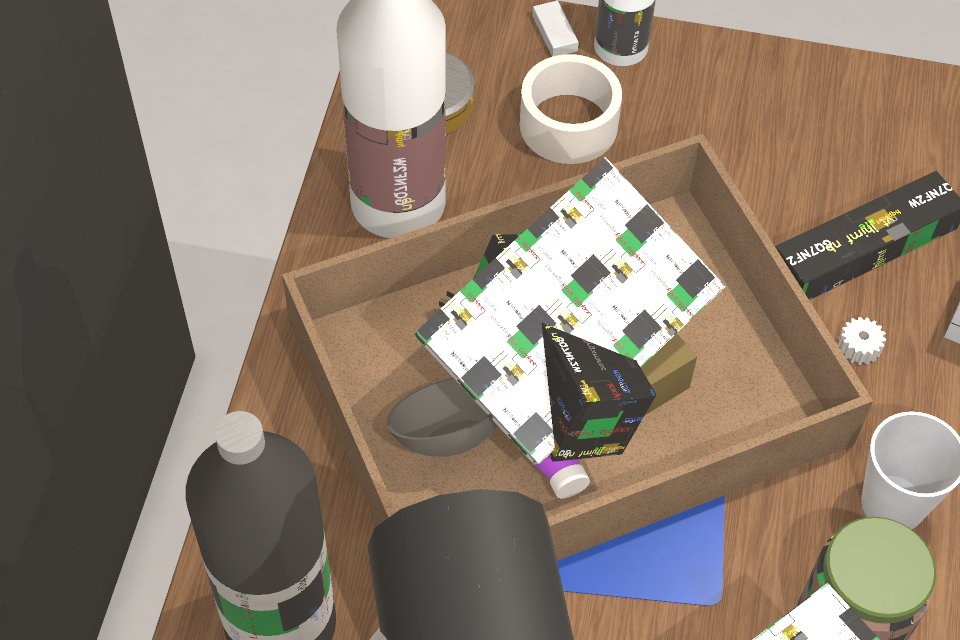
[INFO] the book at pixel (574, 288) z-depth: 1.31m
[INFO] the jar at pixel (878, 574) z distance from camera: 1.18m
[INFO] the spot at pixel (178, 479)/the bottle at pixel (261, 534) farther from lens: The spot at pixel (178, 479)
[INFO] sensor-to-spot at pixel (547, 288) distance: 1.31m
[INFO] Distance (the jar at pixel (878, 574), the bottle at pixel (261, 534)): 0.44m
[INFO] the spot at pixel (478, 198) depth estimate: 1.53m
[INFO] viewer distance to the spot at pixel (629, 499): 1.29m
